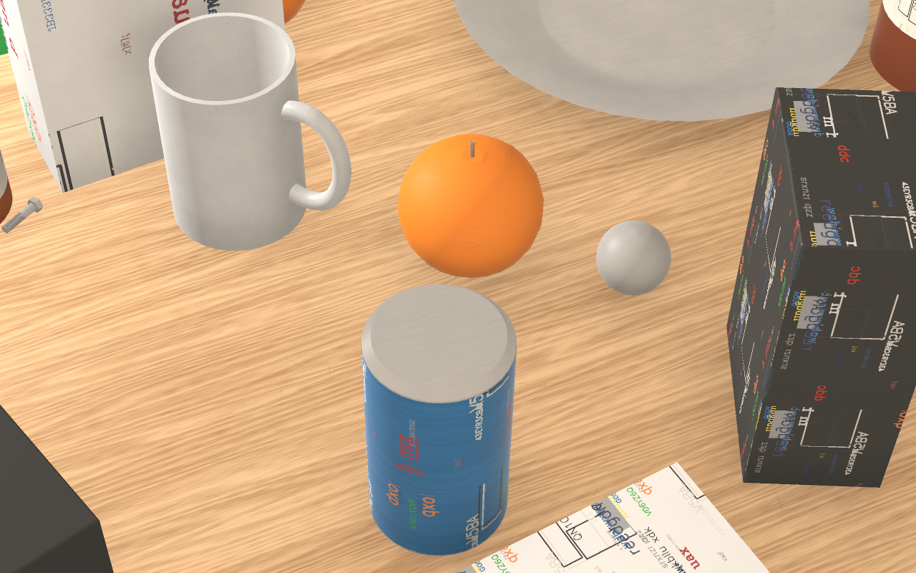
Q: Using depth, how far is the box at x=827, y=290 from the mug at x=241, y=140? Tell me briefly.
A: I get 0.314 meters.
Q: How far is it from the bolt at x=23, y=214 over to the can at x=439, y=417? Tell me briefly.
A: Estimated: 0.337 meters.
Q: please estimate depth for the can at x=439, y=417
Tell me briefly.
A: I'd say 0.653 meters.
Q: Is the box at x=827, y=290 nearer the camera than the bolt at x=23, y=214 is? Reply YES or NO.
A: YES
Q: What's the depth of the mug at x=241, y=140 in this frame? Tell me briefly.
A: 0.810 meters from the camera.
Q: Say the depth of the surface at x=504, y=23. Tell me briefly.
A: About 0.987 meters from the camera.
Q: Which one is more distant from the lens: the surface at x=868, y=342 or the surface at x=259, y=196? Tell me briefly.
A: The surface at x=259, y=196.
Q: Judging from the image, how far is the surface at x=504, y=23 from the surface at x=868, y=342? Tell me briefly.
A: Around 0.385 meters, point to point.
